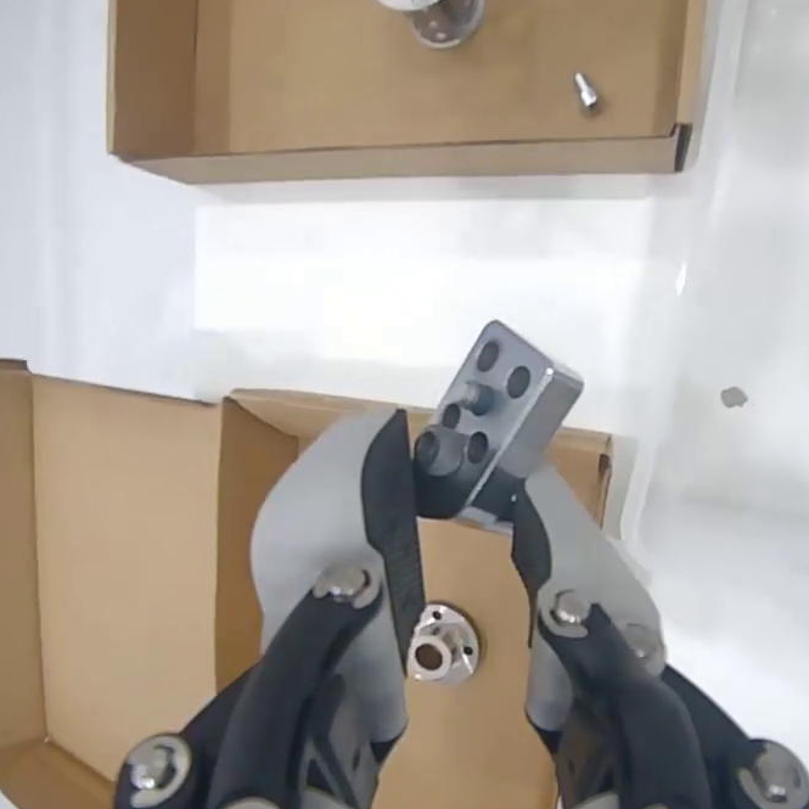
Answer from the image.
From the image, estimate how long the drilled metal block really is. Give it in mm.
42 mm
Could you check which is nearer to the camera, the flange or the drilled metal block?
The drilled metal block
